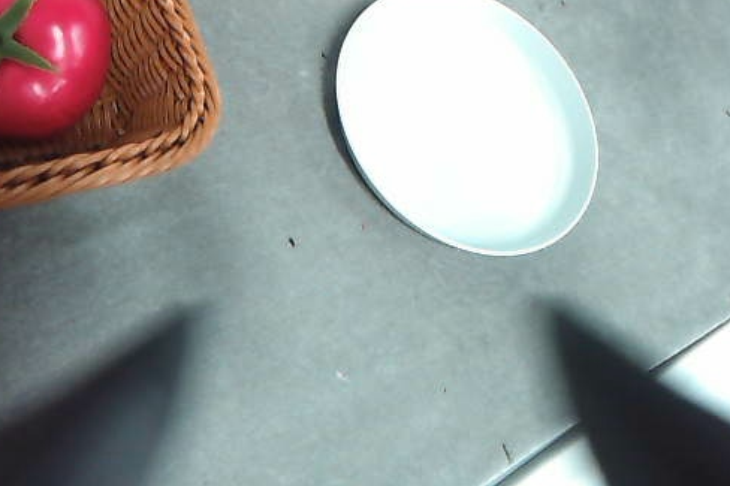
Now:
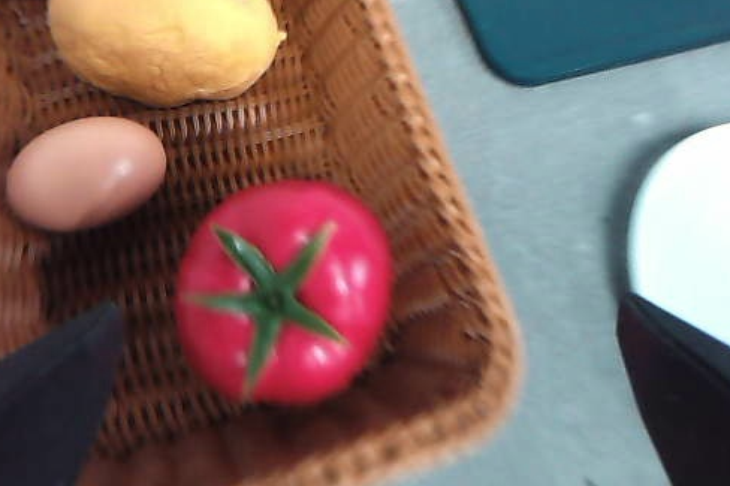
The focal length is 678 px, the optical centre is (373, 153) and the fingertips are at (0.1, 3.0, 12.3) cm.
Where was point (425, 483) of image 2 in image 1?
[147, 233]
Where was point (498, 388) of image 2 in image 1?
[197, 127]
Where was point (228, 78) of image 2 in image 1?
out of view
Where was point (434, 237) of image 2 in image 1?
[157, 27]
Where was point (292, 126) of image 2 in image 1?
out of view
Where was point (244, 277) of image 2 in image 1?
out of view
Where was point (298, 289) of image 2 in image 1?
[15, 31]
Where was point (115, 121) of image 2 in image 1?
out of view
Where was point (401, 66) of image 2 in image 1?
out of view
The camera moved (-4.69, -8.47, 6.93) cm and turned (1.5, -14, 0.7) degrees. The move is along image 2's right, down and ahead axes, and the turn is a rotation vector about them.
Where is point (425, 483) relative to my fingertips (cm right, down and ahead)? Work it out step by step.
Match in image 1: (147, 233)
Lens distortion: small
Without the rotation = (147, 233) rotated by (-1.5, 14, -0.7) degrees = (321, 248)
Parallax in y = 248 − 483 = -235 px
Pixels from centre = 248 − 153 = 95 px
Depth = (focal length × move down − pixels from centre × move ahead) / parallax = (678 × (-8.47) − 95 × 6.93) / (-235) = (-5742.66 − 658.35) / (-235) = -6401.01 / (-235) = 27.2 cm
Right of the camera = (x − centre x) × depth / focal length = (425 − 373) × 27.2 / 678 = 2.1 cm
Down from the camera = (y − centre y) × depth / focal length = (483 − 153) × 27.2 / 678 = 13.2 cm
Offset = (right, down, depth) − fingertips = (2.1, 13.2, 27.2) − (0.1, 3.0, 12.3) = (2.0, 10.2, 14.9) cm
Is that point where the fingertips would close? no
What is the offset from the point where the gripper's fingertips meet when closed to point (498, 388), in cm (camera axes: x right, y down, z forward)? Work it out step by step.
Match in image 1: (197, 127)
Lens distortion: small
Without the rotation = (197, 127) rotated by (-1.5, 14, -0.7) degrees = (366, 146)
Parallax in y = 146 − 388 = -242 px
Pixels from centre = 146 − 153 = -7 px
Depth = (focal length × move down − pixels from centre × move ahead) / parallax = (678 × (-8.47) − (-7) × 6.93) / (-242) = (-5742.66 − (-48.51)) / (-242) = -5694.15 / (-242) = 23.5 cm
Right of the camera = (x − centre x) × depth / focal length = (498 − 373) × 23.5 / 678 = 4.3 cm
Down from the camera = (y − centre y) × depth / focal length = (388 − 153) × 23.5 / 678 = 8.1 cm
Offset = (right, down, depth) − fingertips = (4.3, 8.1, 23.5) − (0.1, 3.0, 12.3) = (4.2, 5.1, 11.2) cm
Is that point where the fingertips would close? no
